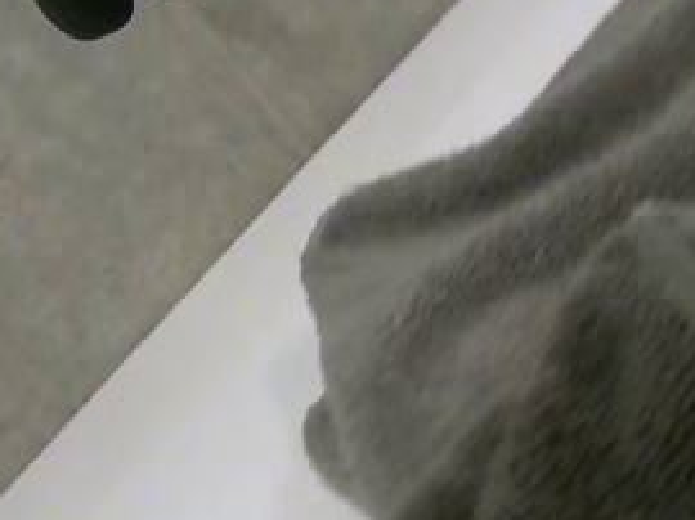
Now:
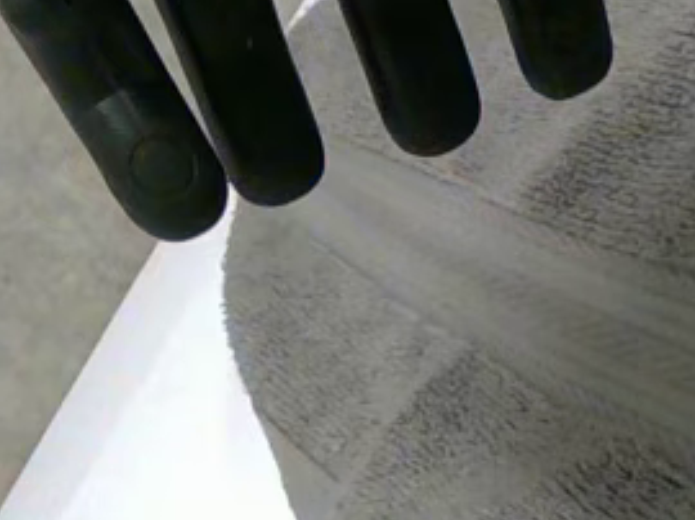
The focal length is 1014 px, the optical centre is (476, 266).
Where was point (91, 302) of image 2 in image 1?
out of view
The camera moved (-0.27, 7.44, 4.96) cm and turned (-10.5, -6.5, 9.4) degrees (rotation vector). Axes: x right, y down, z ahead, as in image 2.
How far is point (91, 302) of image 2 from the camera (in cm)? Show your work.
Match in image 1: out of view, so can't triangulate
Depth ~ 64.3 cm
